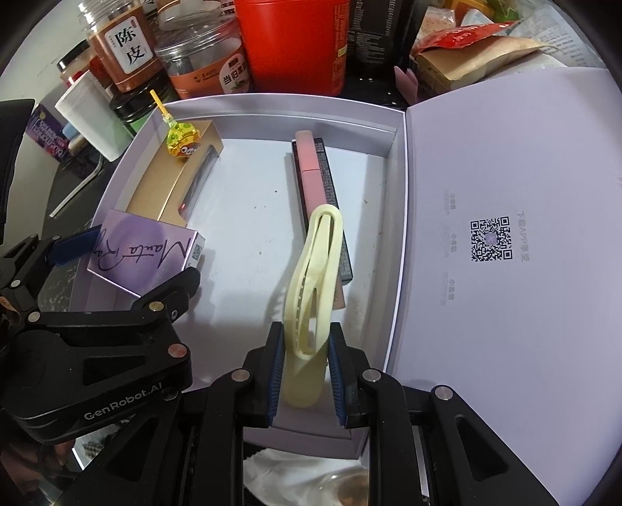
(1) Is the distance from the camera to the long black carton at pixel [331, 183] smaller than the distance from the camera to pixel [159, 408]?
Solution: no
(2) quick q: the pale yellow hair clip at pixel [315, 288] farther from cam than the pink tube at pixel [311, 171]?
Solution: no
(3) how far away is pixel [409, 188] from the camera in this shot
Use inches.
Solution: 4.7 in
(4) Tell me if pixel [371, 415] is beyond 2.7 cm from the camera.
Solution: yes
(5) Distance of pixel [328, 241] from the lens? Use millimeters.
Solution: 130 mm
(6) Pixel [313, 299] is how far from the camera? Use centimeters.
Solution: 12.1 cm
